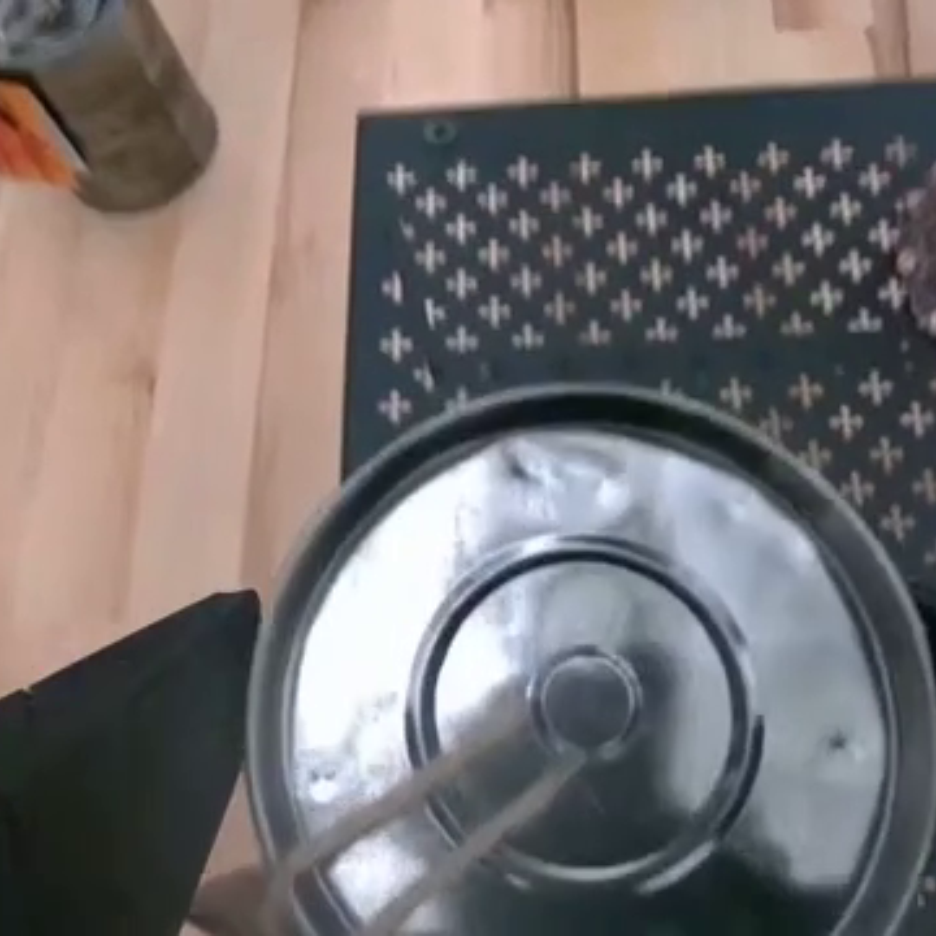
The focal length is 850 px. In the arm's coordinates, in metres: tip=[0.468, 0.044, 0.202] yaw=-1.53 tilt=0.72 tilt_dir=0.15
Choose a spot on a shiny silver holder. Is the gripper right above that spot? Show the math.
Shiny silver holder: pixel (586, 682)
Spot straight below the gripper: (576, 616)
Offset right in the image ≈ 0.001 m
Offset up in the image ≈ -0.009 m
Image right, in the arm's axes = (cos(yaw), sin(yaw)) = (cos(-1.53), sin(-1.53)) = (0.041, -0.999)
Image up, in the arm's axes = (-sin(yaw), cos(yaw)) = (0.999, 0.041)
Move = offset right × image right + offset up × image up = 0.001 × (0.041, -0.999) + (-0.009) × (0.999, 0.041) = (-0.009, -0.001) m
New position = tip + move = (0.468, 0.044) + (-0.009, -0.001) = (0.459, 0.043) m
Distance to move = √((-0.009)² + (-0.001)²) = 0.009 m
Lined up (within 0.02 m)? 0.009 < 0.02, so yes
